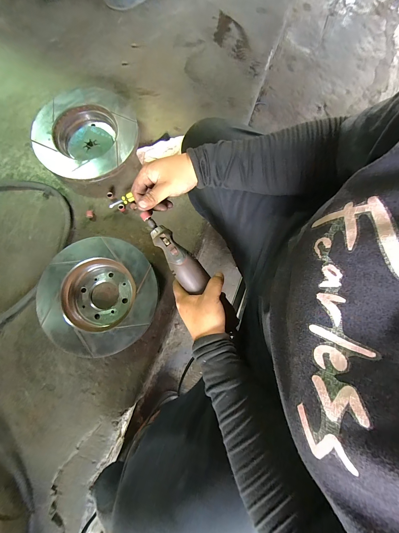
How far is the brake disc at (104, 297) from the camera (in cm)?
51.0
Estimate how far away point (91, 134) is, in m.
0.565
